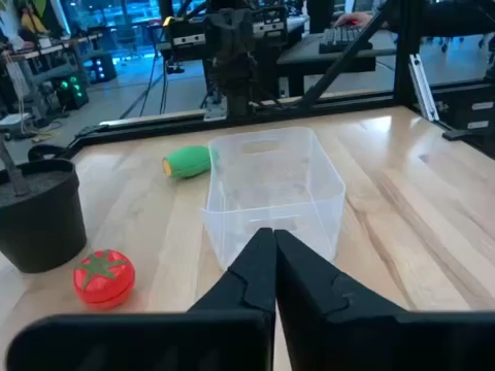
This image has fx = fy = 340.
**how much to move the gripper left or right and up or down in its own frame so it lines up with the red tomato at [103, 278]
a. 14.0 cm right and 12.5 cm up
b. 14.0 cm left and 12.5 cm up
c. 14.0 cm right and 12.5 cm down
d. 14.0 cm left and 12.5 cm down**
d.

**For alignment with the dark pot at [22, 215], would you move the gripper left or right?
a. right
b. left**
b.

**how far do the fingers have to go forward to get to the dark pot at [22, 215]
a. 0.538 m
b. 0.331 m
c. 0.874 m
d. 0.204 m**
d.

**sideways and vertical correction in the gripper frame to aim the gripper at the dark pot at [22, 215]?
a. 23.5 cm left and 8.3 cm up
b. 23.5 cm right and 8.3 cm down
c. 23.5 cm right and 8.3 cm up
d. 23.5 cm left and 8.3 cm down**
d.

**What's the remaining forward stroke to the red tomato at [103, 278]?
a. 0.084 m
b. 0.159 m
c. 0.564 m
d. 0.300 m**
b.

